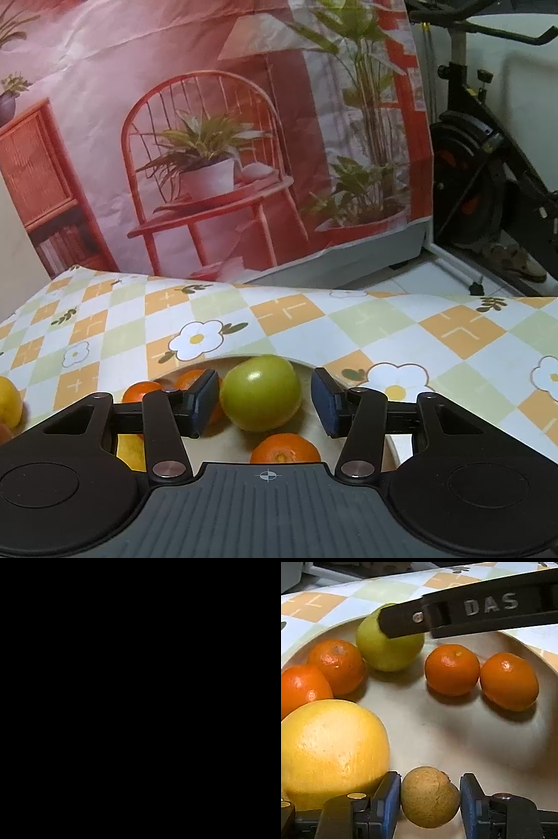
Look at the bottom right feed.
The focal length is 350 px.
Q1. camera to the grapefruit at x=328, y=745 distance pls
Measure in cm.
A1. Its depth is about 14.3 cm.

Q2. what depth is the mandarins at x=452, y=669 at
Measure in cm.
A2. Around 22.5 cm.

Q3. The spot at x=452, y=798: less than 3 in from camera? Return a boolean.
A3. False

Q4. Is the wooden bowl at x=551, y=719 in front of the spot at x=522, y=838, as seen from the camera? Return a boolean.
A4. False

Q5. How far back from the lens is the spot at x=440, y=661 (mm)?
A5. Approximately 227 mm.

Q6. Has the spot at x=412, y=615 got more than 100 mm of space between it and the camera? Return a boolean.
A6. True

